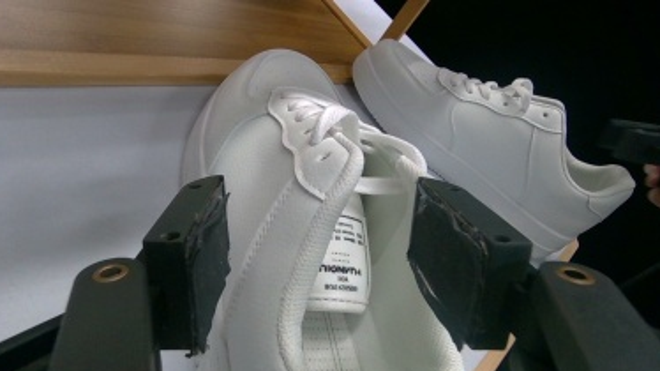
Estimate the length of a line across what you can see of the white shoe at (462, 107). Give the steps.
Physical span ≈ 25.3 cm
Edges: (389, 41), (594, 225)
Span in pixels = √((594 − 389)² + (225 − 41)²) = 275 px
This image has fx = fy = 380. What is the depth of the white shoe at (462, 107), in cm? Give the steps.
Distance from the camera = focal length × physical span ÷ span in pixels = 380 × 25.3 ÷ 275 = 35.0 cm
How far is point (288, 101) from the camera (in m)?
0.200
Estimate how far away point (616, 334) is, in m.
0.058
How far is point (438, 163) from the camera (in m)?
0.364
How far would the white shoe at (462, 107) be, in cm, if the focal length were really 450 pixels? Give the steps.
Distance from the camera = focal length × physical span ÷ span in pixels = 450 × 25.3 ÷ 275 = 41.4 cm
